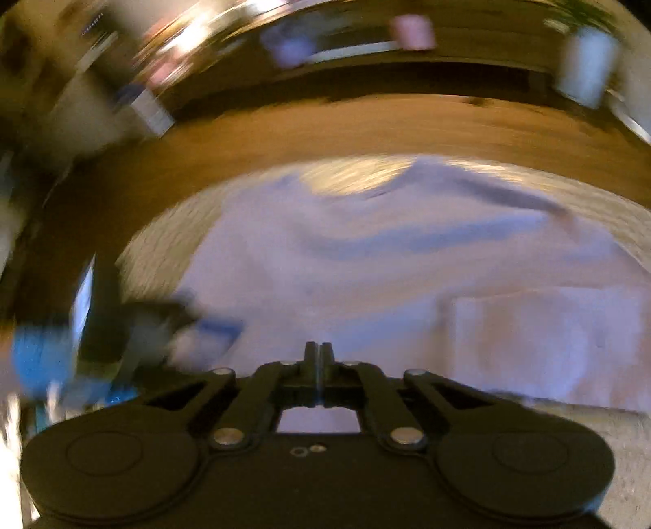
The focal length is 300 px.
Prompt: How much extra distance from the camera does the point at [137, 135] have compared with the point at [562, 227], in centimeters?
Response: 179

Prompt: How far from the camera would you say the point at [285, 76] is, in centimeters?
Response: 129

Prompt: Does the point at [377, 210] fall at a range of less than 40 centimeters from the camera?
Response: Yes.

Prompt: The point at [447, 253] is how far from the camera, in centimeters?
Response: 28

